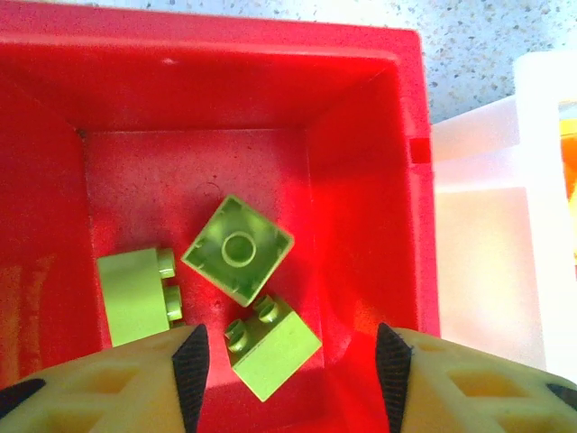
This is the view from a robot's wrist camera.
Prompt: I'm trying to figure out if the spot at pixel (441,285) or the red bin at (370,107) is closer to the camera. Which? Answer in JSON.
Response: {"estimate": "red bin at (370,107)"}

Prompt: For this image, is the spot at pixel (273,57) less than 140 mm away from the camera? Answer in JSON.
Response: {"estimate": true}

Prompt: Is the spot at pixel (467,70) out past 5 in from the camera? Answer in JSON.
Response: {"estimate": true}

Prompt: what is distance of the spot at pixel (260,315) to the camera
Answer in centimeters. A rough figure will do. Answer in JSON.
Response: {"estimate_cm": 14}

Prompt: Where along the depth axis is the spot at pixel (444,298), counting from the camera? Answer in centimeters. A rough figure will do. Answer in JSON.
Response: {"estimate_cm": 18}

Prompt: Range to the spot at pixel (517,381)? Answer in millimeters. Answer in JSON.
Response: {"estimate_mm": 62}

